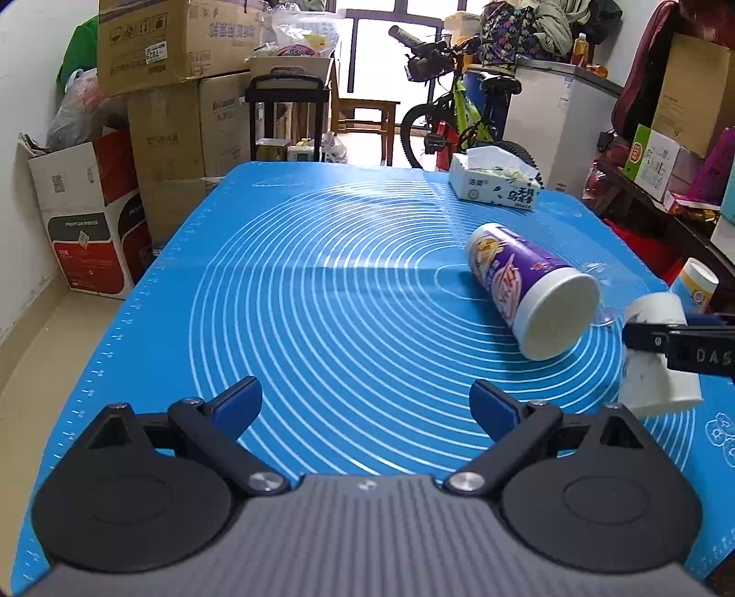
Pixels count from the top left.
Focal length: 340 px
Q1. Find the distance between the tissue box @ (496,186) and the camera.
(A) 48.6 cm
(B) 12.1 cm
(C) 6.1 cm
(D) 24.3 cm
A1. A

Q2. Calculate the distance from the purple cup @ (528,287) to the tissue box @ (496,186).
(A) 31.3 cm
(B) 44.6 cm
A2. A

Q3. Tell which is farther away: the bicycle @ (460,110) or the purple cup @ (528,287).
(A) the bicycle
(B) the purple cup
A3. A

